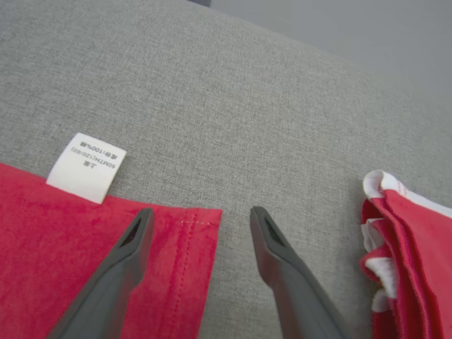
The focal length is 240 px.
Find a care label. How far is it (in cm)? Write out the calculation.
Location: (86, 167)
Edges: (74, 194), (98, 139)
Apparent span = √((98 - 74)² + (194 - 139)²) = 60 px
True span ≈ 2.8 cm
Depth = focal length × true span / apparent span = 240 × 2.8 / 60 = 11.2 cm
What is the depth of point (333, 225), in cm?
13.9
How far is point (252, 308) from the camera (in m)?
0.113
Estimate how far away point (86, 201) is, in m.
0.110
